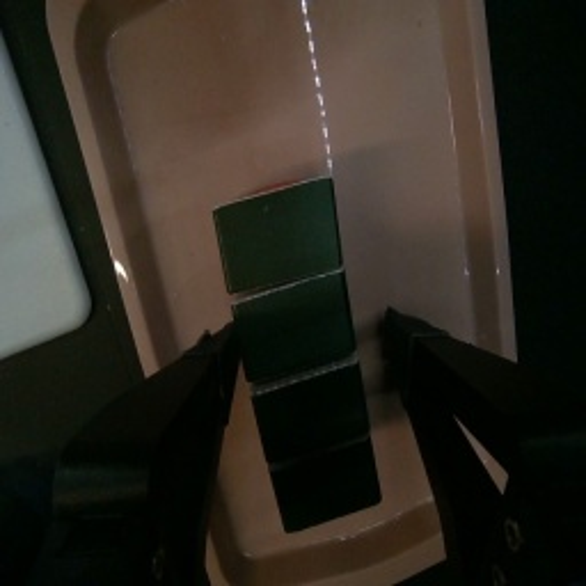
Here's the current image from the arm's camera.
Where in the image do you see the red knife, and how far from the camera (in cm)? I don't see any red knife in this image.
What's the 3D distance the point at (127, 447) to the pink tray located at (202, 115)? 10.1 centimeters
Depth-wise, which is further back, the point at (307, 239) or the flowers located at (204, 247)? I don't see any flowers in this image.
